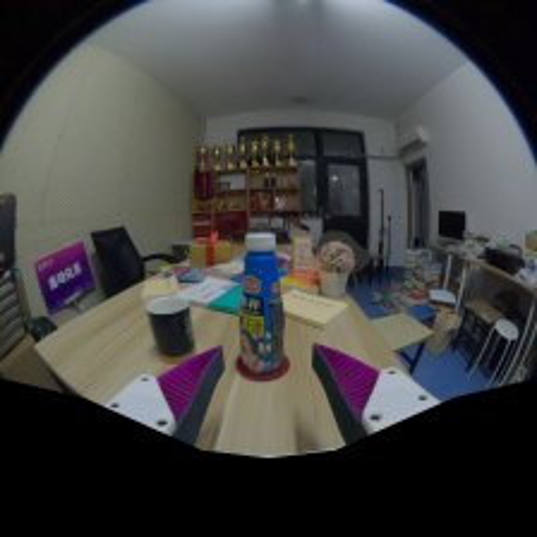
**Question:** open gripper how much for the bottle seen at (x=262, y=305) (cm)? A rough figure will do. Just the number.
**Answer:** 5

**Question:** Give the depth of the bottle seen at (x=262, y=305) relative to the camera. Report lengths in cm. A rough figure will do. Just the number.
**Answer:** 28

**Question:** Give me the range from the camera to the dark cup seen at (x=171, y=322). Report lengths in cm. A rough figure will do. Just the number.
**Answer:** 30

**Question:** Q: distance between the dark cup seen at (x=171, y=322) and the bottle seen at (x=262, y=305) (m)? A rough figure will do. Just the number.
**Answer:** 0.16

